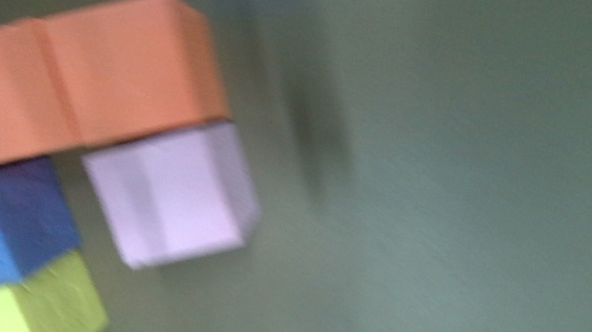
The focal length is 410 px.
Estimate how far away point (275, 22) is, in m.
0.236
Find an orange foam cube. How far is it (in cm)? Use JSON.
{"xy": [135, 57], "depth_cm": 18.9}
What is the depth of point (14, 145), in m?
0.200
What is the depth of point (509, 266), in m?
0.269
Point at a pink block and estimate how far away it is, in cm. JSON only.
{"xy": [175, 192], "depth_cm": 20.6}
